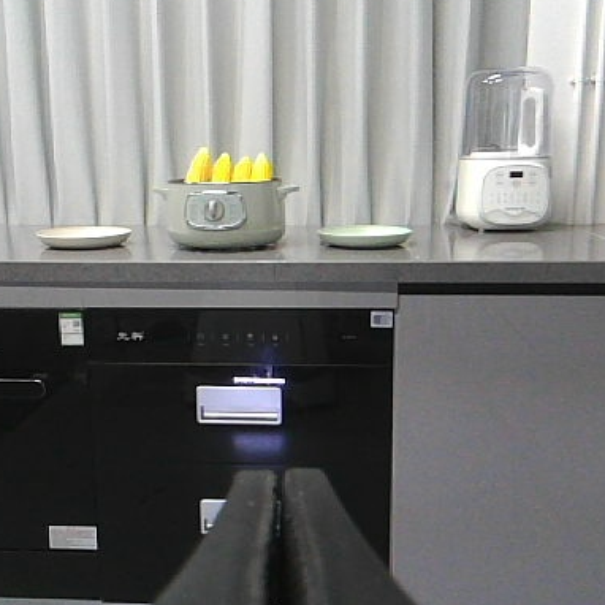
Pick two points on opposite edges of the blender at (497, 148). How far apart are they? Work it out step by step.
Physical span ≈ 21.2 cm
Edges: (461, 148), (548, 148)
Span in the image = 548 − 461 = 87 px
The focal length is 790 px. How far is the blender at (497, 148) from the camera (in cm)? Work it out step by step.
Distance = focal length × physical span ÷ span in the image = 790 × 21.2 ÷ 87 = 192.5 cm
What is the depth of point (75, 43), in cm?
197.3
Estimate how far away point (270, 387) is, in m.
1.484
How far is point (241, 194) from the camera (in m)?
1.494
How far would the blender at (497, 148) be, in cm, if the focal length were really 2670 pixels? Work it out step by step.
Distance = focal length × physical span ÷ span in the image = 2670 × 21.2 ÷ 87 = 650.6 cm
